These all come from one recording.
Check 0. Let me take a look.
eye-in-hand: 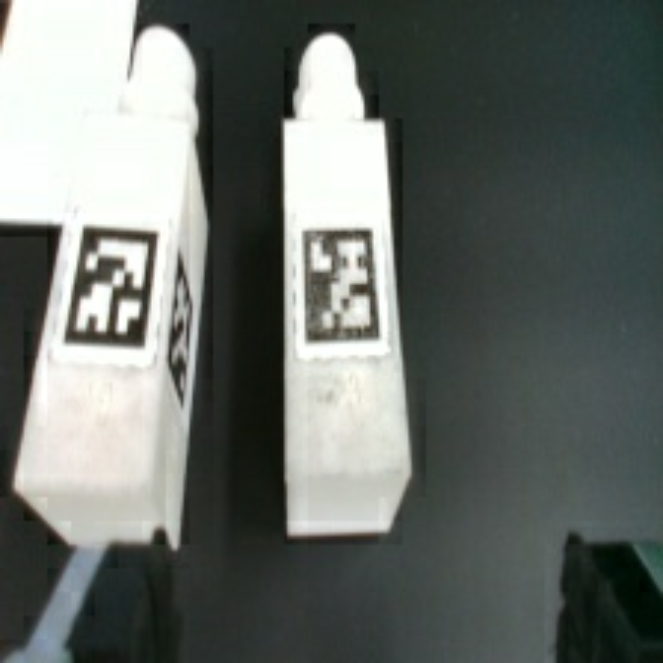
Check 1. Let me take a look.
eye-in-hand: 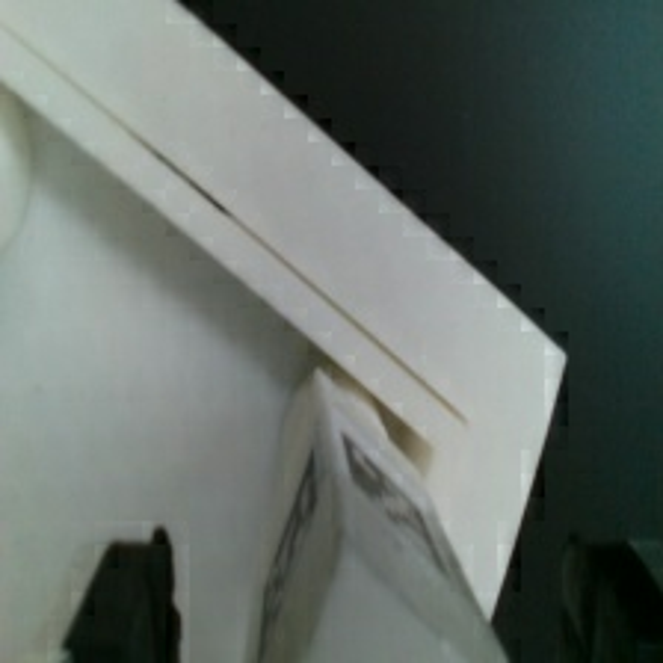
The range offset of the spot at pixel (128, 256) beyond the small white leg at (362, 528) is 2.8 inches.
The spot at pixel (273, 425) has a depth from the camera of 5.7 inches.
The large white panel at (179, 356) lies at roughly 5.5 inches from the camera.
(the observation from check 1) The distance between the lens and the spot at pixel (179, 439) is 5.6 inches.
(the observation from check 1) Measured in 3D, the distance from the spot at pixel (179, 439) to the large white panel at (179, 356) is 0.6 inches.
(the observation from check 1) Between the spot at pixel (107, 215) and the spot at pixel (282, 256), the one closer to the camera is the spot at pixel (282, 256).
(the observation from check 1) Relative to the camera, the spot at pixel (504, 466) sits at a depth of 4.8 inches.
